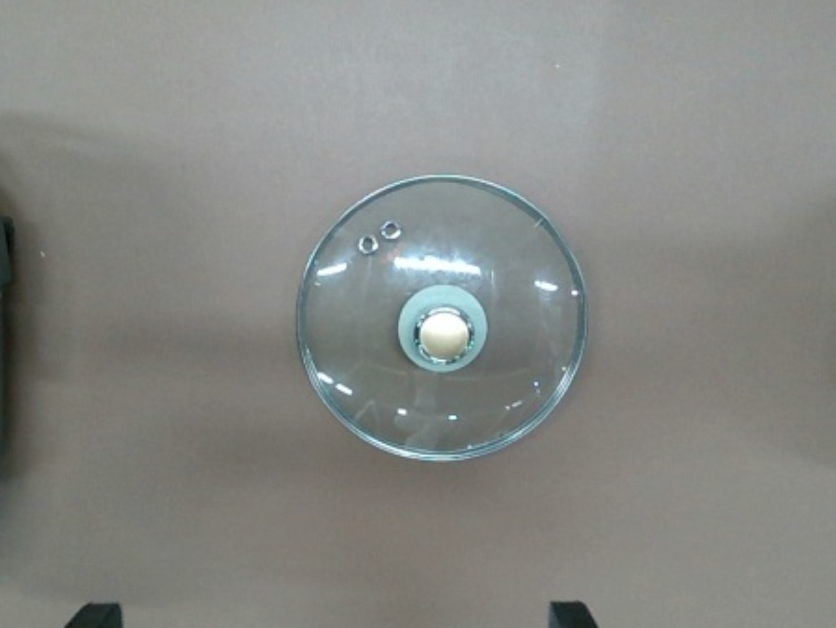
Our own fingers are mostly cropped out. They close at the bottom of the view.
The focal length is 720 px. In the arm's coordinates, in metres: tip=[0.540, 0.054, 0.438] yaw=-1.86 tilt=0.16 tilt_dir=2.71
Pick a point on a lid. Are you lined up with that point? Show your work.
Lid: at (358, 384)
Where the gripper would land: (382, 291)
Error right in the image ≈ -0.022 m
Error up in the image ≈ -0.078 m
Image right, in the arm's axes = (cos(yaw), sin(yaw)) = (cos(-1.86), sin(-1.86)) = (-0.285, -0.958)
Image up, in the arm's axes = (-sin(yaw), cos(yaw)) = (0.958, -0.285)
Move = error right · image right + error up · image up = -0.022 · (-0.285, -0.958) + (-0.078) · (0.958, -0.285) = (-0.068, 0.043) m
Goal = tip + move = (0.540, 0.054) + (-0.068, 0.043) = (0.472, 0.097) m
Distance to move = √((-0.068)² + 0.043²) = 0.080 m
Lined up (within 0.02 m)? 0.080 ≥ 0.02, so no
